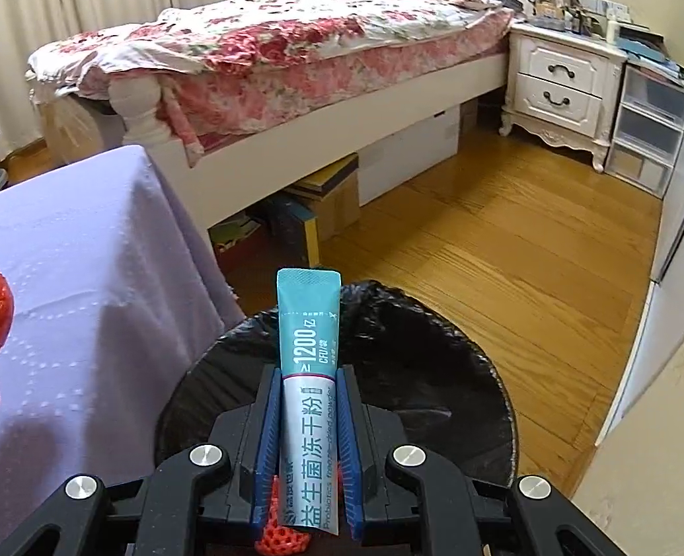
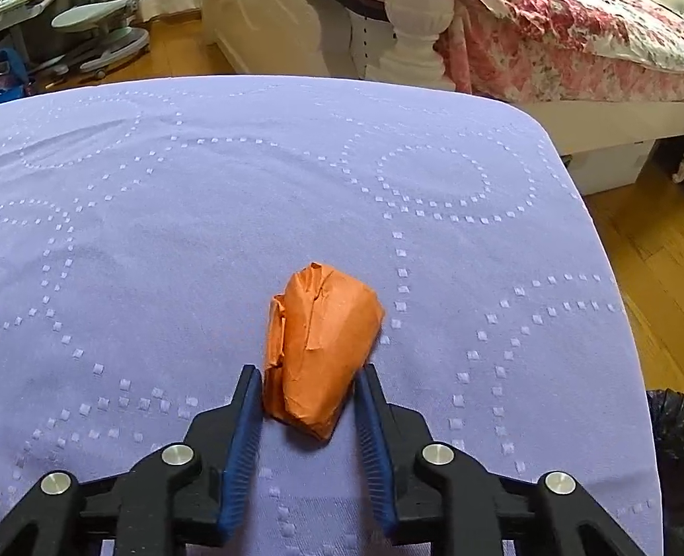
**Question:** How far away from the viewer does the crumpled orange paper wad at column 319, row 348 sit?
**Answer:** 118 mm.

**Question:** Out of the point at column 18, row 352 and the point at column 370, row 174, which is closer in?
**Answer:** The point at column 18, row 352.

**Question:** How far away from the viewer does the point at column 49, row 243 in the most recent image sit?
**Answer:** 160 mm.

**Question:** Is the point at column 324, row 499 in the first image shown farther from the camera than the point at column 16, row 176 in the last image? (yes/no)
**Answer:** No.

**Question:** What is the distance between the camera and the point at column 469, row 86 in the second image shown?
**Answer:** 524 mm.

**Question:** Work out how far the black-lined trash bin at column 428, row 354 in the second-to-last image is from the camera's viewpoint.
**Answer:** 350 mm.

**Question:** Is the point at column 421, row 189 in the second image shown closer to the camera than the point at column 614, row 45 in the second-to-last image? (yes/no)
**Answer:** Yes.

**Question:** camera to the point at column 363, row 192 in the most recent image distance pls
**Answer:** 186 mm.

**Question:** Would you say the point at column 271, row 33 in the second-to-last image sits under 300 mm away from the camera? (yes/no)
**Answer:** No.

